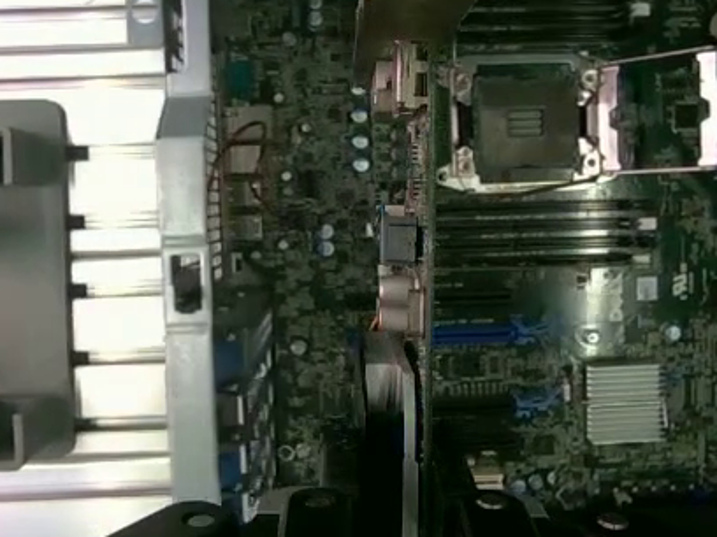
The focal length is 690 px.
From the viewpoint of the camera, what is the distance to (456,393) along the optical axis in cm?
39.2

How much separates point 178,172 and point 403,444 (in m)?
0.133

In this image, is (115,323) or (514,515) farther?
(115,323)

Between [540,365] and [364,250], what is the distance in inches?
4.67

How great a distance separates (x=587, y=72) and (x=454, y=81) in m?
0.073

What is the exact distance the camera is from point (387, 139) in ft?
1.237

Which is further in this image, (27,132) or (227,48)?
(27,132)

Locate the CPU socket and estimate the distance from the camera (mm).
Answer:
[521, 123], 377 mm

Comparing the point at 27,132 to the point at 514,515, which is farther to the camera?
the point at 27,132

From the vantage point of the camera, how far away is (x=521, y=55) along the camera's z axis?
375 millimetres

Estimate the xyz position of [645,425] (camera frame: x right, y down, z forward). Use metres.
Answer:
(0.162, 0.088, 0.392)

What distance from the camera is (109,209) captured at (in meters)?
0.400

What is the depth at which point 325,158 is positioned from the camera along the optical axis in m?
0.379

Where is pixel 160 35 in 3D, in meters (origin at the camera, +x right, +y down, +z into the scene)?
(-0.070, -0.083, 0.242)

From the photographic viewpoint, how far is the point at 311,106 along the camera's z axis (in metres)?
0.376

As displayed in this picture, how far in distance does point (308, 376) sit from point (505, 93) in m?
0.191

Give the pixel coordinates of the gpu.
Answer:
[398, 269]

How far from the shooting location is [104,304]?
1.327 feet

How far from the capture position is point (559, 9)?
371mm
